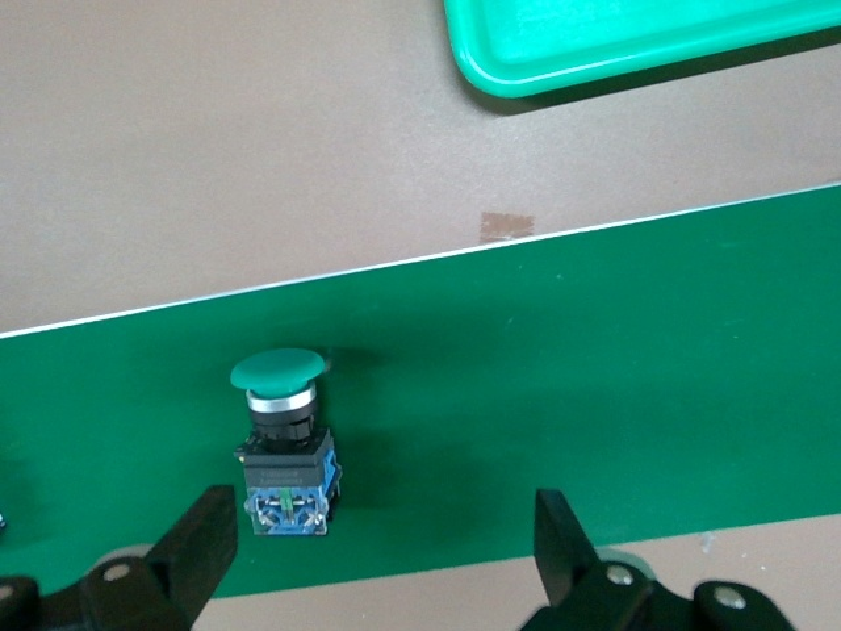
Question: What horizontal direction, left or right, takes the green tray seen at (x=515, y=46) to the green-capped button in this picture?
Answer: left

Question: vertically in the picture, does the green-capped button go down or up to reach the green tray seen at (x=515, y=46)?
Answer: up

